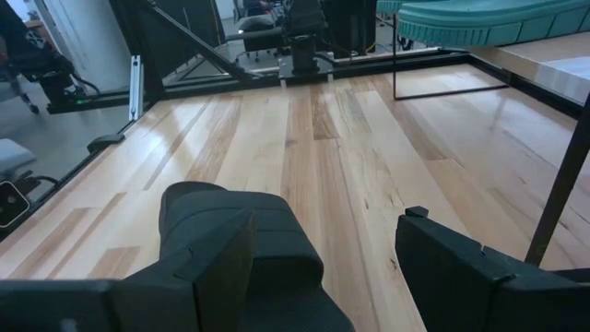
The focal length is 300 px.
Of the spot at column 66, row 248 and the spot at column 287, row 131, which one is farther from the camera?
The spot at column 287, row 131.
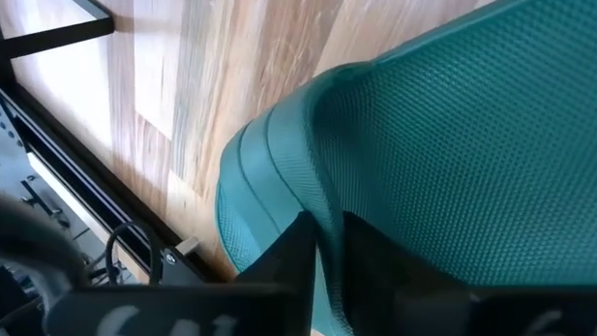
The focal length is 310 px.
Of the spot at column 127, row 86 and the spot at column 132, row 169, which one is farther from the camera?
The spot at column 132, row 169.
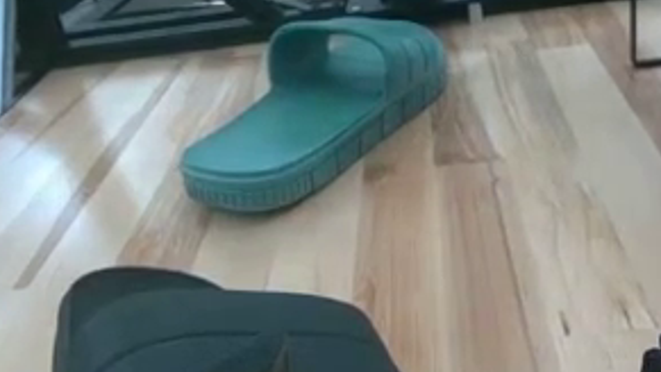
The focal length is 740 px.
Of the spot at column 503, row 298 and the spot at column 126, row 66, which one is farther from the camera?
The spot at column 126, row 66.
